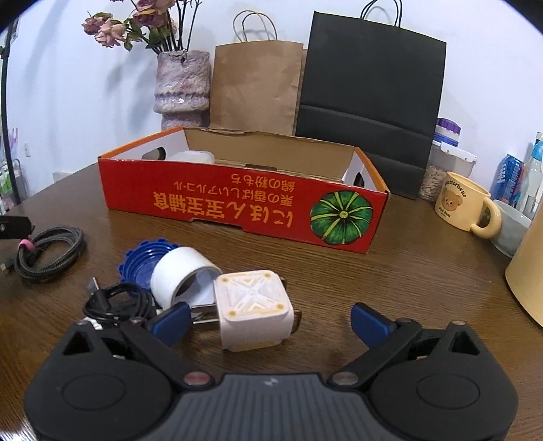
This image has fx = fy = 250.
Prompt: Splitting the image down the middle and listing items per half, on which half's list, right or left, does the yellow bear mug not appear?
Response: left

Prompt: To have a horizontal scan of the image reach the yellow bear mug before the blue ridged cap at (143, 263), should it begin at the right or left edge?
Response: right

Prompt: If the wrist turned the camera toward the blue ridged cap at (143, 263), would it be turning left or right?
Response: left

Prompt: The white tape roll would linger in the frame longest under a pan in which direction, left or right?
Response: left

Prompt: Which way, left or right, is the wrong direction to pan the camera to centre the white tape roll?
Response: right

